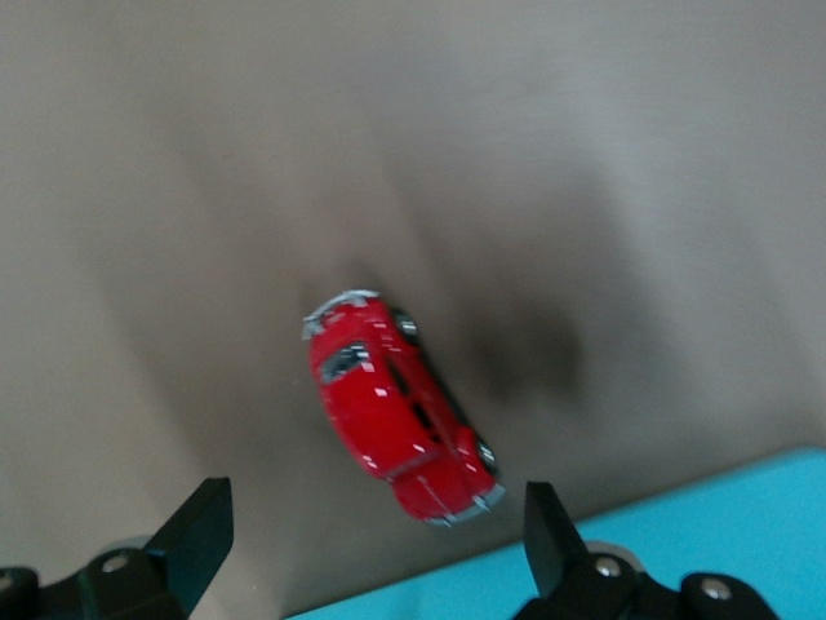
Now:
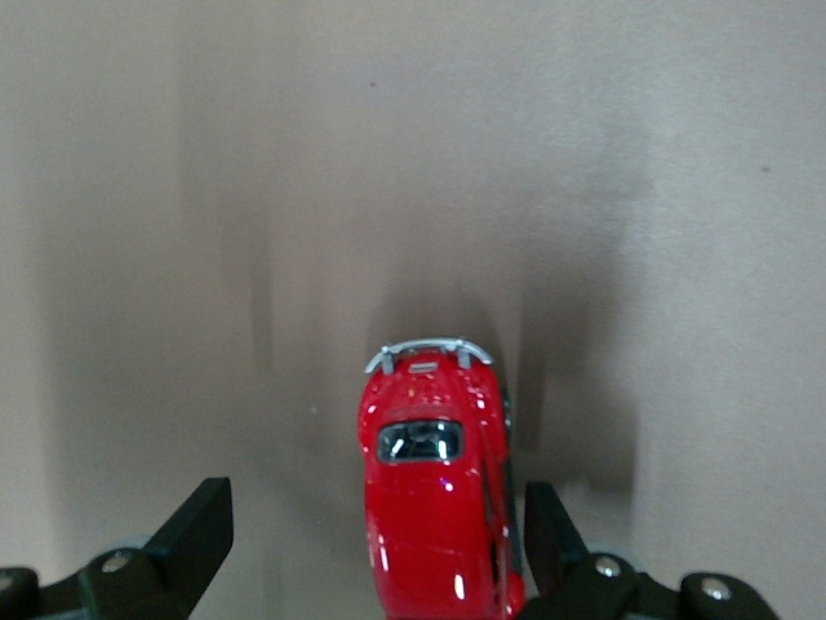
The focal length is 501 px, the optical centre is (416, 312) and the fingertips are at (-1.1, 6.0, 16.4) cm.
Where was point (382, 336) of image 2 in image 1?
[307, 312]
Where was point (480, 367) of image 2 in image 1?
[372, 301]
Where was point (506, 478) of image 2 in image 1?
[421, 365]
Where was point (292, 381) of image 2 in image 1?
[270, 368]
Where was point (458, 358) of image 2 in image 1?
[354, 302]
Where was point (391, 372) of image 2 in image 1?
[320, 331]
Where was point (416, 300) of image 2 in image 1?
[317, 279]
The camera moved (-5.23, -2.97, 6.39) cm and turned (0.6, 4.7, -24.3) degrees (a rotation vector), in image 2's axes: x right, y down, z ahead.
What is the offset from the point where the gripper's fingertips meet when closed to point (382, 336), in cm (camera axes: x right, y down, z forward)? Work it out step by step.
Match in image 1: (307, 312)
Lens distortion: small
Corrected for the turn = (307, 312) rotated by (-0.6, -4.7, 24.3) degrees = (273, 263)
Disparity in x = 273 - 382 = -109 px
Pixels from centre = 273 - 416 = -143 px
Depth = (focal length * move right - pixels from centre * move ahead) / disparity = (501 * (-5.23) - (-143) * 6.39) / (-109) = (-2620.23 - (-913.77)) / (-109) = -1706.46 / (-109) = 15.7 cm
Right of the camera = (x - centre x) * depth / focal length = (382 - 416) * 15.7 / 501 = -1.1 cm
Down from the camera = (y - centre y) * depth / focal length = (336 - 312) * 15.7 / 501 = 0.8 cm
From the fingertips = (right, down, depth) - fingertips = (-1.1, 0.8, 15.7) - (-1.1, 6.0, 16.4) = (0.0, -5.2, -0.7) cm
Between the fingers? no
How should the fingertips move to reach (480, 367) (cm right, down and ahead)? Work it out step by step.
Match in image 1: (372, 301)
Lens distortion: small
Corrected for the turn = (372, 301) rotated by (-0.6, -4.7, 24.3) degrees = (339, 280)
Disparity in x = 339 - 480 = -141 px
Pixels from centre = 339 - 416 = -77 px
Depth = (focal length * move right - pixels from centre * move ahead) / disparity = (501 * (-5.23) - (-77) * 6.39) / (-141) = (-2620.23 - (-492.03)) / (-141) = -2128.2 / (-141) = 15.1 cm
Right of the camera = (x - centre x) * depth / focal length = (480 - 416) * 15.1 / 501 = 1.9 cm
Down from the camera = (y - centre y) * depth / focal length = (367 - 312) * 15.1 / 501 = 1.7 cm
From the fingertips = (right, down, depth) - fingertips = (1.9, 1.7, 15.1) - (-1.1, 6.0, 16.4) = (3.0, -4.3, -1.3) cm
Between the fingers? no
